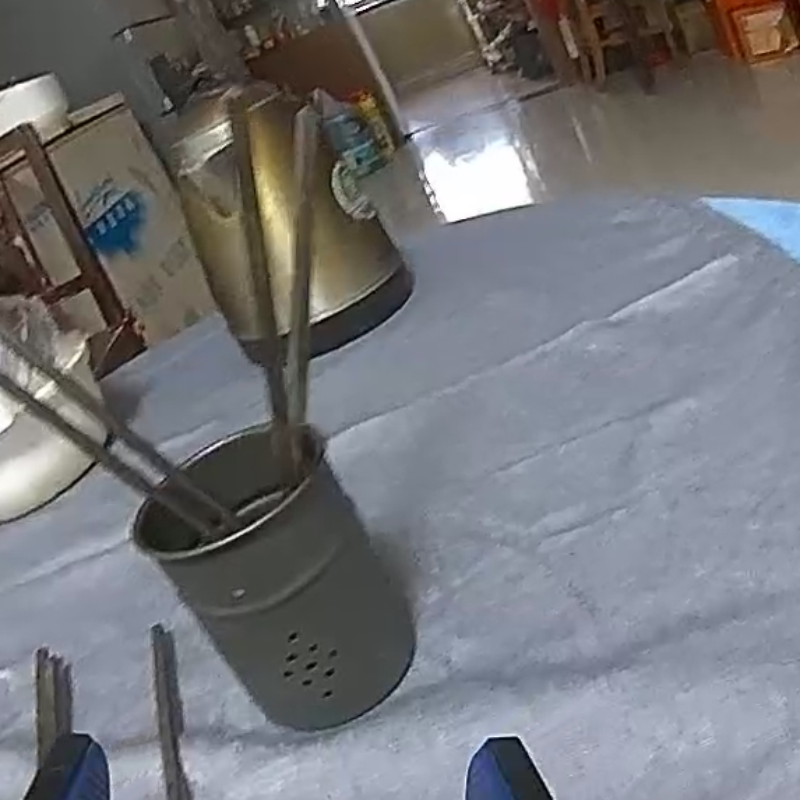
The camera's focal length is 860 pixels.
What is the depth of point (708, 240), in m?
0.513
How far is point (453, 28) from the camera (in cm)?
427.0
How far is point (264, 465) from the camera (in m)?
0.349
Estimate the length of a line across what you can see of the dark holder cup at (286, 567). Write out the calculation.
True size ≈ 12.3 cm
Edge pixels: (200, 453), (384, 697)
Size in the image = √((384 - 200)² + (697 - 453)²) = 306 px
